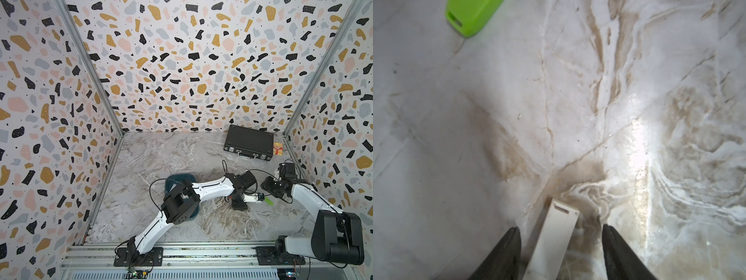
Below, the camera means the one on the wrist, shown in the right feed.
How far is the white drive seen at [553, 239] from where the picture was taken? 10.2 cm.
Before grasping the white drive seen at [553, 239], what lateral and vertical alignment move is needed? 0.6 cm to the left; 1.0 cm down.
